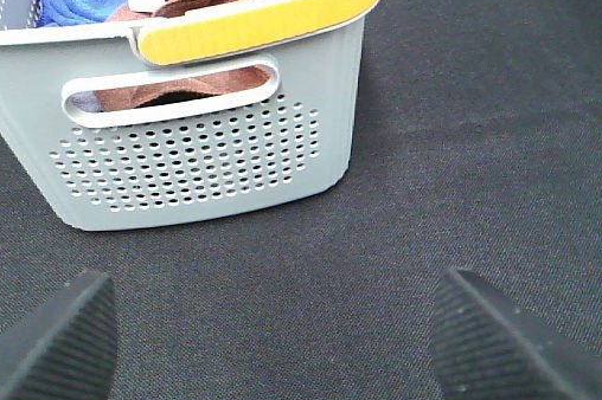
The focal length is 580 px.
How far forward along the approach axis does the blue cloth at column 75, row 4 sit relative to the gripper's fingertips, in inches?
Roughly 16.2 inches ahead of the tips.

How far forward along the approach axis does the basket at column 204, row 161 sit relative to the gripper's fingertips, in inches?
Roughly 10.1 inches ahead of the tips.

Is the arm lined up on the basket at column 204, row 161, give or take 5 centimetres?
nope

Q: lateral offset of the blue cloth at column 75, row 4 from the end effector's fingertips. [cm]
Roughly 16.1 centimetres left.

